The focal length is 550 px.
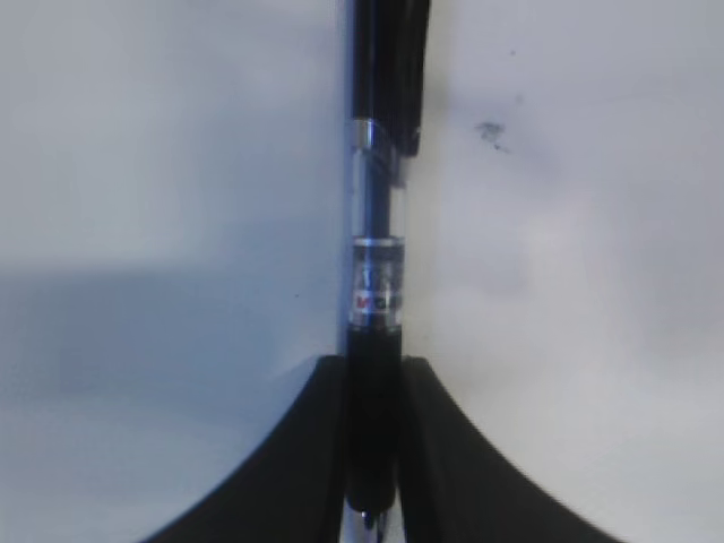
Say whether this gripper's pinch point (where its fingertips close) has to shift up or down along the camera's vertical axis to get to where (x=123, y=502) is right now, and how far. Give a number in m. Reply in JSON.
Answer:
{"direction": "down", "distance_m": 0.019}

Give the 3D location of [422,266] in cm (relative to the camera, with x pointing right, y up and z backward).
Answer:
(1.2, -0.2, -11.2)

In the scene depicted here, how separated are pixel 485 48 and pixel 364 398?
70 mm

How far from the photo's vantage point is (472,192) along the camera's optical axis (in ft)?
0.362

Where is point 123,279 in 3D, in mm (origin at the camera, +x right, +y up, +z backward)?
(-46, -5, -108)

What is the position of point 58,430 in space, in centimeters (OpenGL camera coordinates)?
(-6.0, -3.5, -11.1)

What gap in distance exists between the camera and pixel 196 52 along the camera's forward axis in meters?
0.103

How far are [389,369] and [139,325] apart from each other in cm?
4.9

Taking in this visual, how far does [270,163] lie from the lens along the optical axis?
0.350 feet

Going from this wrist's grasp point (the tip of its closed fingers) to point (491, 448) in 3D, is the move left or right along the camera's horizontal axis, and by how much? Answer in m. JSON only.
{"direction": "right", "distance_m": 0.017}

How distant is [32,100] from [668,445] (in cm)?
14.5

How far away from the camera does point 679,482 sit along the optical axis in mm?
123

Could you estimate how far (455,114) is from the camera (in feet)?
0.355

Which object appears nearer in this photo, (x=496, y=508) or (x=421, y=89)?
(x=496, y=508)

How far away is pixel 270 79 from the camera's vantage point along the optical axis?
0.105 meters

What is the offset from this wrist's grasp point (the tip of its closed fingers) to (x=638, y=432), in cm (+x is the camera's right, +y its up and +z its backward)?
(5.7, -0.7, 0.0)

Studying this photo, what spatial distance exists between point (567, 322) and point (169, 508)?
0.090 m

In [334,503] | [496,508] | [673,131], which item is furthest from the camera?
[673,131]

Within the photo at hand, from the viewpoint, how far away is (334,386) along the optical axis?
10.3 centimetres

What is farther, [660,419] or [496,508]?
[660,419]

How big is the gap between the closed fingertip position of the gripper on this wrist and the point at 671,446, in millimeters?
66

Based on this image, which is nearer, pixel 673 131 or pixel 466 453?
pixel 466 453

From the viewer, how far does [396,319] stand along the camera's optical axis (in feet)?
0.337

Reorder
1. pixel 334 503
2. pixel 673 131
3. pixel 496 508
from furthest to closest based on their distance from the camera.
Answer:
pixel 673 131 > pixel 334 503 > pixel 496 508

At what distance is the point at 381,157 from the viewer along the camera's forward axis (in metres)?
0.096

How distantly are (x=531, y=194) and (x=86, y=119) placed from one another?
86 millimetres
